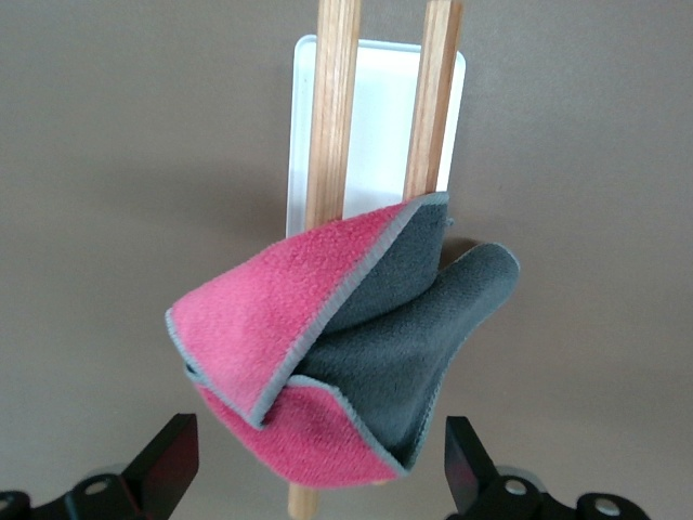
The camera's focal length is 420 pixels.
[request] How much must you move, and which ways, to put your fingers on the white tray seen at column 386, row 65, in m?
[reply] Right by 0.033 metres; up by 0.177 metres; forward by 0.112 metres
